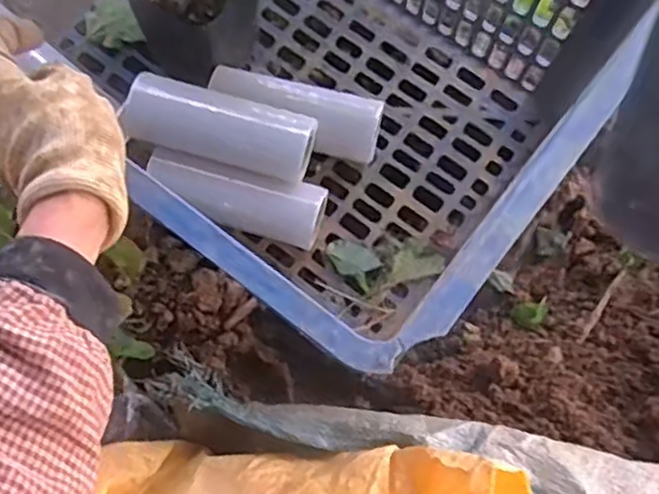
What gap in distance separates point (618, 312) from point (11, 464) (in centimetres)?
54.0

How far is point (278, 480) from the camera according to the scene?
504mm

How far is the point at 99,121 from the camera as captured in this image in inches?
14.88

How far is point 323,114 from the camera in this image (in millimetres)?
634

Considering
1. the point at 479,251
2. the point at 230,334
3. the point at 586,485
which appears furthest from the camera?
the point at 230,334

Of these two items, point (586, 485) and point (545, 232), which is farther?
point (545, 232)

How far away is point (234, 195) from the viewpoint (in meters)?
0.631

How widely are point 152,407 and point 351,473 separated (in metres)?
0.194

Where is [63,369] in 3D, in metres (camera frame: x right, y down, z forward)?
(-0.120, 0.056, 0.310)

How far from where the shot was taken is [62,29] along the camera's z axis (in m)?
0.693

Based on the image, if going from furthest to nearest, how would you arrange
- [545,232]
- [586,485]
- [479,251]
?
[545,232], [586,485], [479,251]

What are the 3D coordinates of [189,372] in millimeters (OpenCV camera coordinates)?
(-111, 100, 547)

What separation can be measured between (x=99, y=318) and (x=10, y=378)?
0.227ft

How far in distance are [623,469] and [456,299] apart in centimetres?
24.4

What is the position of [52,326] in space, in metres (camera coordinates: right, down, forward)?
(-0.128, 0.038, 0.319)

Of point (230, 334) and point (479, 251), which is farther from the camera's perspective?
point (230, 334)

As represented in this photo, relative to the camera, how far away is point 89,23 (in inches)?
27.62

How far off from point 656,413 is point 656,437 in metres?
0.021

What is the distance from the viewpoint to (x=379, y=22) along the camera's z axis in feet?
2.329

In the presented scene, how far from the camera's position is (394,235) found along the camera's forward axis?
2.128 ft

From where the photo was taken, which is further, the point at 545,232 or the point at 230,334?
the point at 545,232

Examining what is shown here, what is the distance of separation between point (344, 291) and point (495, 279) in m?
0.155

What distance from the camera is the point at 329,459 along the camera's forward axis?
513 millimetres
